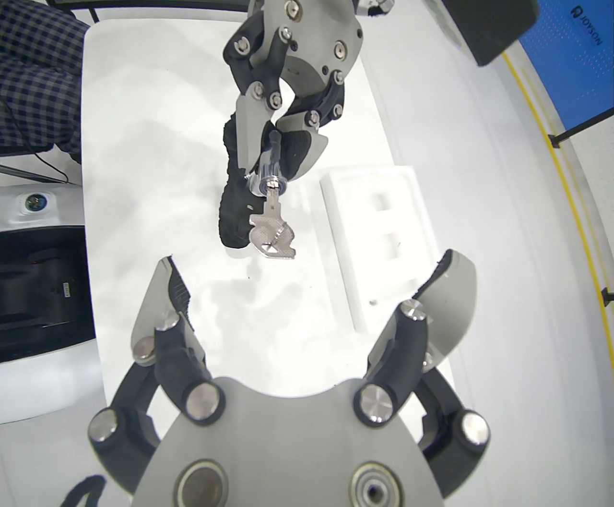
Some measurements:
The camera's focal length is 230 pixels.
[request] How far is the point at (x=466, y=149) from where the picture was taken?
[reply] 152.6 centimetres
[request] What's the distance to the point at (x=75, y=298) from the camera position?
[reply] 60.7 centimetres
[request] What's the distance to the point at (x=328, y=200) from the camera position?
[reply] 43.9 centimetres
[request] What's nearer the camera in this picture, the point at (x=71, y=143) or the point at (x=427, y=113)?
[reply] The point at (x=71, y=143)
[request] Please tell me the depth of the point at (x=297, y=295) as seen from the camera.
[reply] 40.2 centimetres
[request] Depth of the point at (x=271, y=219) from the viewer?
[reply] 13.5 centimetres
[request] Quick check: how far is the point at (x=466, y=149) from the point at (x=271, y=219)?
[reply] 197.0 centimetres
